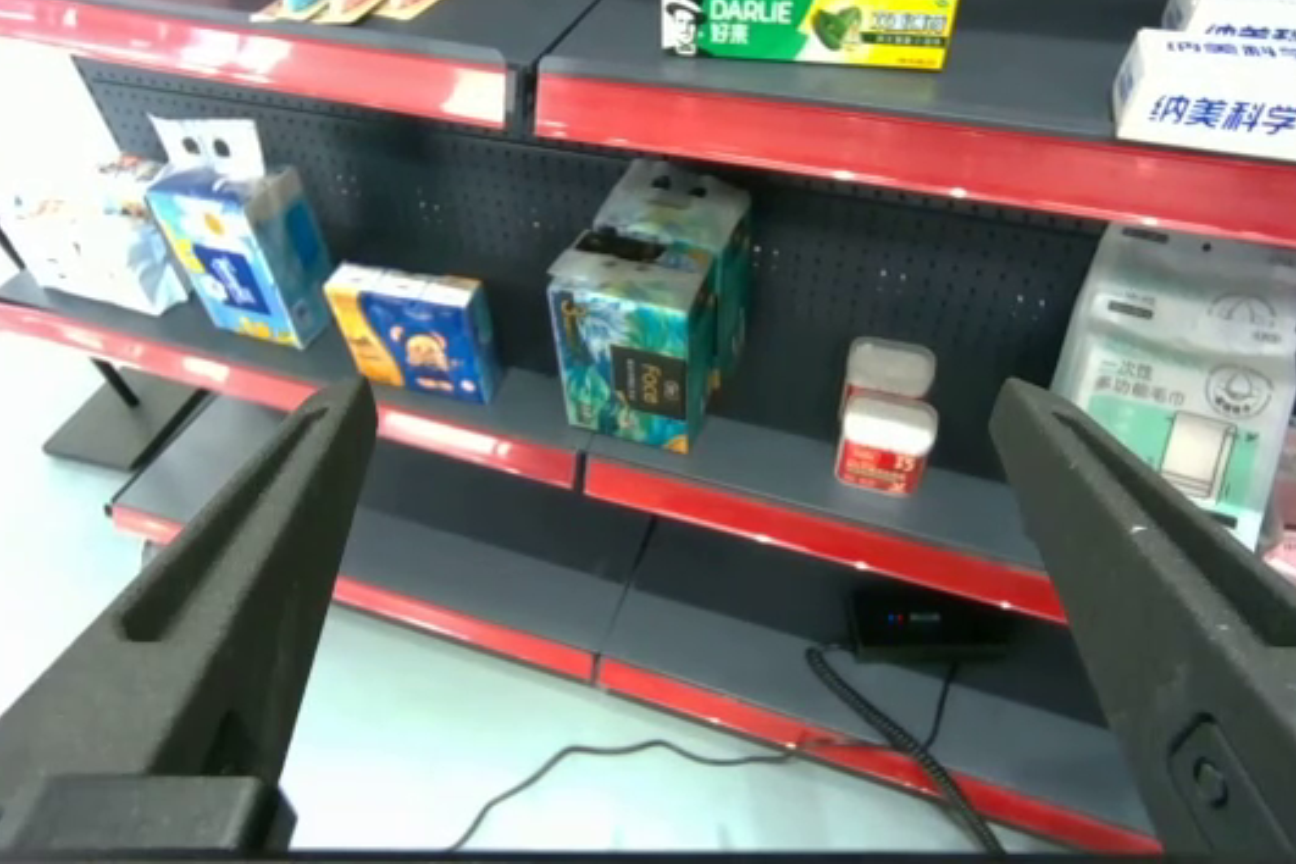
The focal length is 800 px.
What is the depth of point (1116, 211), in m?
0.456
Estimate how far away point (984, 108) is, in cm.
47.0
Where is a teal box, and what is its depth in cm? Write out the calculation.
Pixel: (242, 230)
Endpoints: (213, 172), (301, 347)
Size in the image = √((301 - 213)² + (347 - 172)²) = 196 px
Actual size ≈ 19.8 cm
Distance from the camera = focal length × actual size / size in the image = 800 × 19.8 / 196 = 80.8 cm
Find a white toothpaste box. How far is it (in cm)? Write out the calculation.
Pixel: (1294, 103)
Endpoints: (1258, 154), (1272, 45)
Size in the image = √((1272 - 1258)² + (154 - 45)²) = 110 px
Actual size ≈ 5.6 cm
Distance from the camera = focal length × actual size / size in the image = 800 × 5.6 / 110 = 40.7 cm
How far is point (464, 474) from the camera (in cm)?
120.3
